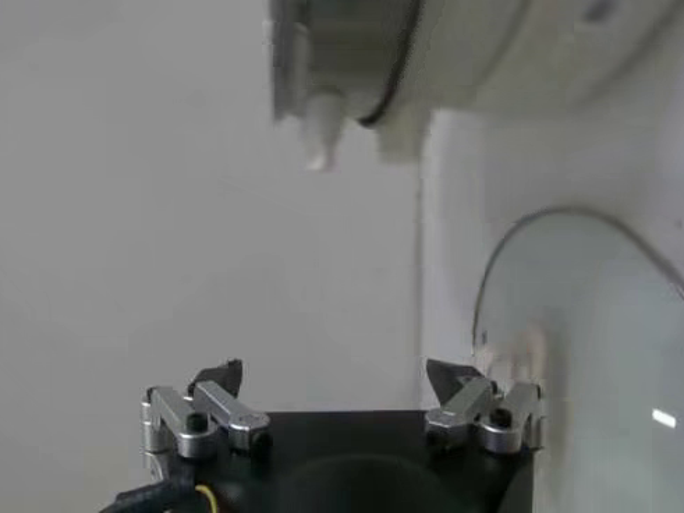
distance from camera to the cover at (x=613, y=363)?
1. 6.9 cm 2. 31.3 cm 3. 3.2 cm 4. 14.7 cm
2
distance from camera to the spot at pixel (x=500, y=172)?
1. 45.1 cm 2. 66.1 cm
1
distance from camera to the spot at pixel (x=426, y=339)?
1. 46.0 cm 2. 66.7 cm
2
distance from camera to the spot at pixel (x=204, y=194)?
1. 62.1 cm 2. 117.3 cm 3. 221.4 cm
1
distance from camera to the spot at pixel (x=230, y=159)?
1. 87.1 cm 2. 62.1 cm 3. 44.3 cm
2
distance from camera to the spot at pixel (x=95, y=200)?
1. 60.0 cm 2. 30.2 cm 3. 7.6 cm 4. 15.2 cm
1
